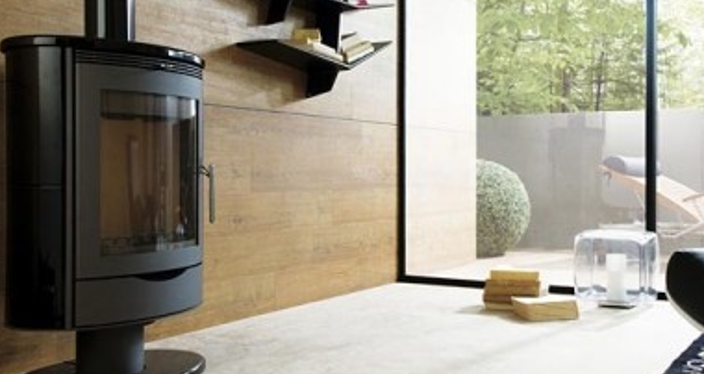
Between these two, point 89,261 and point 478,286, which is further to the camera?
point 478,286

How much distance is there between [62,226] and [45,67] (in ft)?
1.40

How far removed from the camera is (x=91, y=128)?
2.27m

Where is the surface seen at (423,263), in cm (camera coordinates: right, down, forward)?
(44, 47, 491)

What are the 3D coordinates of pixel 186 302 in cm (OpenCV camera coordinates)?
(-51, 36, 253)

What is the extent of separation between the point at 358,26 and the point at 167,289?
7.63 feet

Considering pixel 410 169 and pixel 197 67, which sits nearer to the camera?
pixel 197 67

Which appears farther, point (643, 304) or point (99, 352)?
point (643, 304)

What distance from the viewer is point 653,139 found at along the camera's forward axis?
415 centimetres

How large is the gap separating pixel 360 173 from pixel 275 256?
34.3 inches

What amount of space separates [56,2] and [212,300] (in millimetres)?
1316

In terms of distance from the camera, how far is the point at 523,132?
183 inches

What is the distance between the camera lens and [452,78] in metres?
4.92

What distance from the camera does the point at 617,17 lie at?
4295 millimetres

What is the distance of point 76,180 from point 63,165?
5cm

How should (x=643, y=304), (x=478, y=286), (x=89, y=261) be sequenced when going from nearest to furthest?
(x=89, y=261) < (x=643, y=304) < (x=478, y=286)

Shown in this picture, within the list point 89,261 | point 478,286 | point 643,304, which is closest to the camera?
point 89,261

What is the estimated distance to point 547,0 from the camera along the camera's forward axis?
4.49 meters

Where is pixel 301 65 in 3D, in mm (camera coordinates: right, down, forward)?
(-241, -582, 3899)

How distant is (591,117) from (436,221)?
1.18 metres

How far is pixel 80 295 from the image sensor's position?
225 centimetres

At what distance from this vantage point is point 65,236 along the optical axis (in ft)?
7.33

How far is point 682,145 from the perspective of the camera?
413cm
